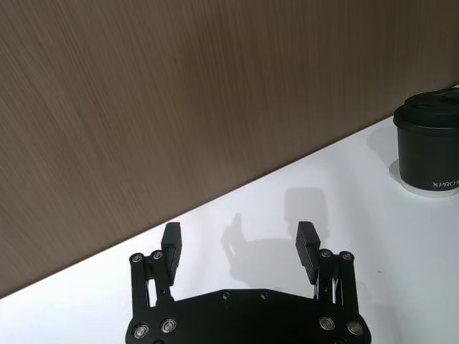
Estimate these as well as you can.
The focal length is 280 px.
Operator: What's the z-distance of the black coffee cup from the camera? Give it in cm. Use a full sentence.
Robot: The z-distance from the camera to the black coffee cup is 28.3 centimetres.
